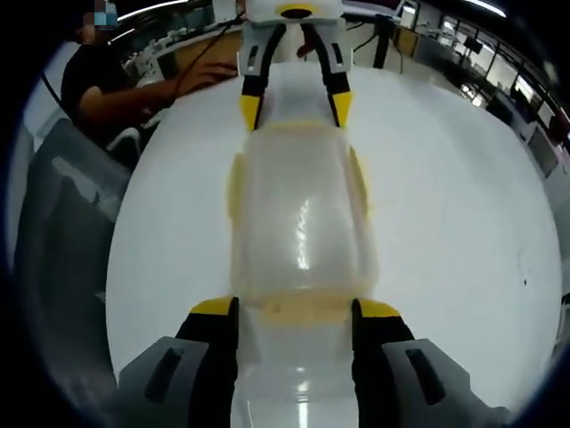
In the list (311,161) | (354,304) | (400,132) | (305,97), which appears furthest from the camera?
(305,97)

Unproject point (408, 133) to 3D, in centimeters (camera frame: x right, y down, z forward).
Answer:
(15.4, -11.2, 20.1)

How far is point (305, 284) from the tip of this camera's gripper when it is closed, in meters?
0.007

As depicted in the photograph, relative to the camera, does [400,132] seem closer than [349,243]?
No

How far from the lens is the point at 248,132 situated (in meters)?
0.203

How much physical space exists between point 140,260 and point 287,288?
0.152 meters

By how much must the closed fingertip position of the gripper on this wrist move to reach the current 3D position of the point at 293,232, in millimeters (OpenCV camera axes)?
(-11, -43, 22)

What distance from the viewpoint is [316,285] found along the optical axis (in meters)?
0.131

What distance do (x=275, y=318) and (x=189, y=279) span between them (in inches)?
3.11

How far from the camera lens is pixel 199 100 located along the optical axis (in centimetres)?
25.4

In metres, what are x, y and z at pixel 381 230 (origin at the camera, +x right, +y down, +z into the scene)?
(0.075, 0.012, 0.148)

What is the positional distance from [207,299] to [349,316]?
4.35 inches

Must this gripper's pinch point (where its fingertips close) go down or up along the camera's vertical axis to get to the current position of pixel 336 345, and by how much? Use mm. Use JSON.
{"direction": "down", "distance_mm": 39}

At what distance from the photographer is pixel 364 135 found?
0.643 ft

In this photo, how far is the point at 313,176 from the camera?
171mm

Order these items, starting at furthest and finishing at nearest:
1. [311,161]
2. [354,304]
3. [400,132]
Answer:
[400,132] > [311,161] > [354,304]

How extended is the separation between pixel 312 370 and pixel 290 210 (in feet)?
0.428

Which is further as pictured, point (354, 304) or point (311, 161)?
point (311, 161)

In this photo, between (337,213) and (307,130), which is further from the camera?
(307,130)

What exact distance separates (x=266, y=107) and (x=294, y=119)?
0.166 ft

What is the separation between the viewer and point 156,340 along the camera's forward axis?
0.110m

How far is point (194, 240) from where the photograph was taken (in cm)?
15.0

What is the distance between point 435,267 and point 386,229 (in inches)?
2.45

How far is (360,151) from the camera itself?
185 millimetres

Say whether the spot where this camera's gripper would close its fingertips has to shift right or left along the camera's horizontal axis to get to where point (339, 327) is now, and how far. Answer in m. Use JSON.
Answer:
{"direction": "right", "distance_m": 0.023}

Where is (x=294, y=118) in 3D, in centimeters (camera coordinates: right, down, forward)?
(0.1, -12.2, 21.1)

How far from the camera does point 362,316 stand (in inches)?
3.25
